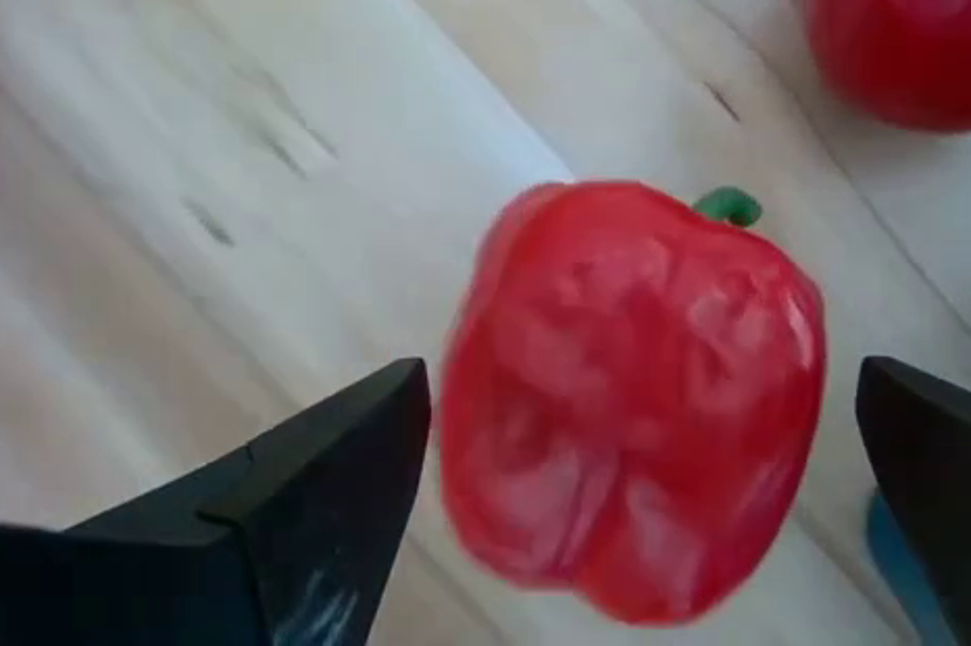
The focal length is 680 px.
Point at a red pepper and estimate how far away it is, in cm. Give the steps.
Pixel: (636, 363)
Edges: (567, 586), (693, 208)
Apparent span = √((693 - 567)² + (586 - 208)²) = 398 px
True span ≈ 7.0 cm
Depth = focal length · true span / apparent span = 680 · 7.0 / 398 = 12.0 cm
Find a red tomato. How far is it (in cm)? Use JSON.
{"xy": [959, 17], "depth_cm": 13.3}
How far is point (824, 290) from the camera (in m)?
0.185
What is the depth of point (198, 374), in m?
0.177
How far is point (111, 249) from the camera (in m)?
0.179
